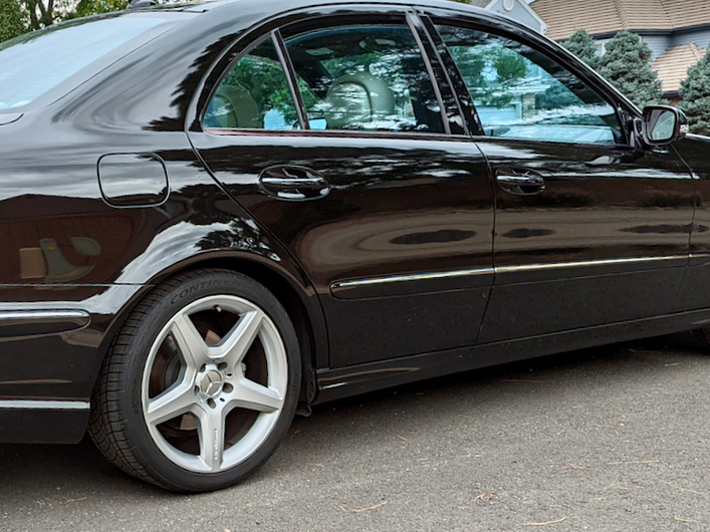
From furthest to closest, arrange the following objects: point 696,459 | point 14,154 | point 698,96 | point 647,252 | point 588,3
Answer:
point 588,3, point 698,96, point 647,252, point 696,459, point 14,154

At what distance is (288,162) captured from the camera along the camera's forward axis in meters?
3.27

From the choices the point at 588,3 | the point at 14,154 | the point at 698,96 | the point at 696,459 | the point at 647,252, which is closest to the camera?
the point at 14,154

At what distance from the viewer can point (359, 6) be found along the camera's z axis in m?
3.75

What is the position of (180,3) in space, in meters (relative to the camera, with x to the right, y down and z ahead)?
(-0.64, -0.97, 3.74)

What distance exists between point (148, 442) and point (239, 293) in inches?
20.7

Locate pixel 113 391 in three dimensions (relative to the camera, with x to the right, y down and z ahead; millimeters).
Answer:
(-694, 364, 2912)

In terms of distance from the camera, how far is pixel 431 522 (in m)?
3.03

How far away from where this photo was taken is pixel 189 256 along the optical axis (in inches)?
117

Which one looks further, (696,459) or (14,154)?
(696,459)

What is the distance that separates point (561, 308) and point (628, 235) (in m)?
0.45

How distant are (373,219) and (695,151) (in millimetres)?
1901

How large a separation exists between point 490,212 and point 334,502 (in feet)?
4.10

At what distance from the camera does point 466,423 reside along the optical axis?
401 cm

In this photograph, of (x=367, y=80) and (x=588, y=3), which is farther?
(x=588, y=3)

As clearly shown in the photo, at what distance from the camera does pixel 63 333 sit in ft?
9.10

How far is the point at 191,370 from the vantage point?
10.2 ft

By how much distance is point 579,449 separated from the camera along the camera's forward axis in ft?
12.2

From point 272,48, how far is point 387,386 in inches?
49.5

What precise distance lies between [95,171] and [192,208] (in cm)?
32

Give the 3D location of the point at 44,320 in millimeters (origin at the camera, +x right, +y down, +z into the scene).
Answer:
(-847, 150, 2739)

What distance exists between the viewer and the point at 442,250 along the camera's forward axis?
3668 millimetres

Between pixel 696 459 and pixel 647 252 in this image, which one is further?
pixel 647 252
